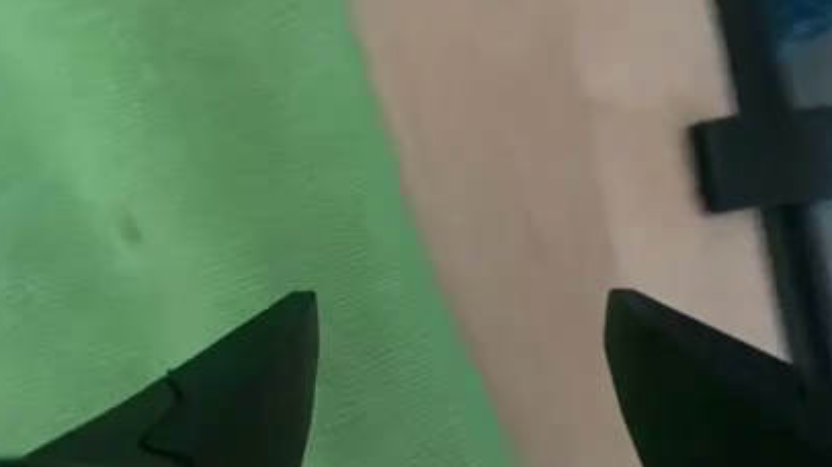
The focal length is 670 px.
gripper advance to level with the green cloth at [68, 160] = 5 cm.
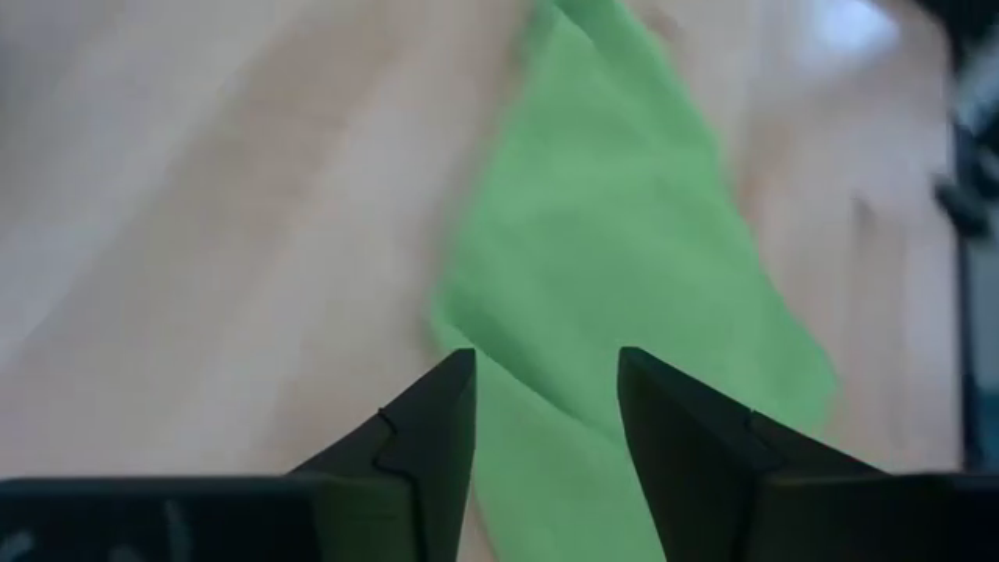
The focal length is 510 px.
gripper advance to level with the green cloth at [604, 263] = 13 cm.
